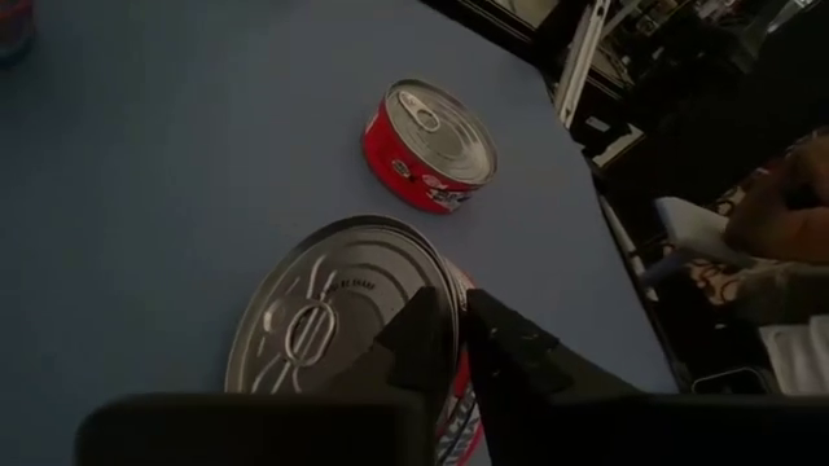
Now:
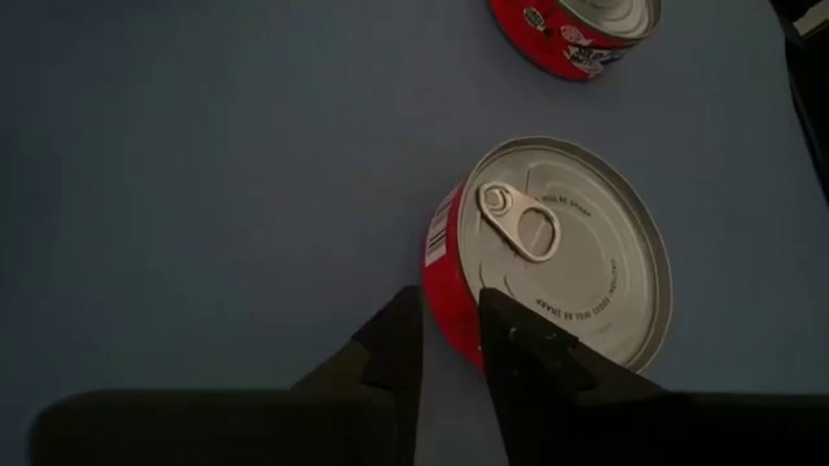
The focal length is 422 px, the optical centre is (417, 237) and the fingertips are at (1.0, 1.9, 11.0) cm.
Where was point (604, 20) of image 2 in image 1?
[452, 168]
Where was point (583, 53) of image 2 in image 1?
[442, 194]
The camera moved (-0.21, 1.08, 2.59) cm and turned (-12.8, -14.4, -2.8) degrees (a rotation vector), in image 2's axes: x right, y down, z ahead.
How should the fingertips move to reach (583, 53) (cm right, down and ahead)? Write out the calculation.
Match in image 1: (442, 194)
Lens distortion: small
Corrected for the turn = (442, 194) rotated by (12.8, 14.4, 2.8) degrees = (562, 94)
Shift in y = 94 - 53 = 41 px
Pixels from centre = 94 - 237 = -143 px
Depth = (focal length * move down - pixels from centre * move ahead) / shift = (422 * 1.08 - (-143) * 2.59) / 41 = (455.76 - (-370.37)) / 41 = 826.13 / 41 = 20.1 cm
Right of the camera ~ 8.0 cm
Down from the camera ~ -8.9 cm
From the fingertips = (right, down, depth) - fingertips = (8.0, -8.9, 20.1) - (1.0, 1.9, 11.0) = (7.0, -10.8, 9.1) cm
Is that point where the fingertips would close? no
